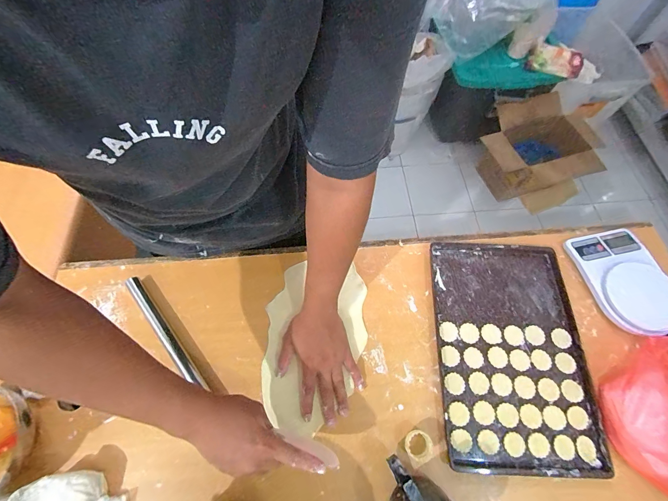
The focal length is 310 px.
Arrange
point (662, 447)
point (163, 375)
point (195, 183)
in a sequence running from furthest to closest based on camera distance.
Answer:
point (662, 447) > point (163, 375) > point (195, 183)

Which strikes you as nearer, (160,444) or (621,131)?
(160,444)

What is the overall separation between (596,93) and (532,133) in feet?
1.761

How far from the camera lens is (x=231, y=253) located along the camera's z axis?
60.8cm

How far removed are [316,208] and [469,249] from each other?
35.8 centimetres

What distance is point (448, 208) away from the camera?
1678mm

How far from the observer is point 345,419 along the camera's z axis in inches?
19.59

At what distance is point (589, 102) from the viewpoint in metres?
1.560

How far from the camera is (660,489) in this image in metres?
0.447

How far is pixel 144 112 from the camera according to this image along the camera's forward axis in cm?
20.9

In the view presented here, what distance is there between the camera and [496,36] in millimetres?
1219

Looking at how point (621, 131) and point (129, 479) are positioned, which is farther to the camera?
point (621, 131)

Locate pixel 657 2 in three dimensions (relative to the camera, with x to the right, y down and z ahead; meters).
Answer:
(1.546, -1.184, 1.478)

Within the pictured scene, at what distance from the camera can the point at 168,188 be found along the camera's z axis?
0.987ft

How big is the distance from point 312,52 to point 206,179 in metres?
0.156

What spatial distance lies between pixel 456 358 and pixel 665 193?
77.34 inches

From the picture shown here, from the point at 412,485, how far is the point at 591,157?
4.977 feet

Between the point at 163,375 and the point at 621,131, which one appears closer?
the point at 163,375

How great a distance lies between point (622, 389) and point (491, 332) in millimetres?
190

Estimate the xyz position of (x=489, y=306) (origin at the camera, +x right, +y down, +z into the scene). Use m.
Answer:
(0.285, 0.102, 0.569)

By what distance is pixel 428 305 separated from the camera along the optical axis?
1.875 ft

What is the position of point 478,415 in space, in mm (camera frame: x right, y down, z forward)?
(232, 265, 497)

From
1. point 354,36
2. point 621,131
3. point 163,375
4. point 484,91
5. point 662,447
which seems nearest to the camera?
point 354,36
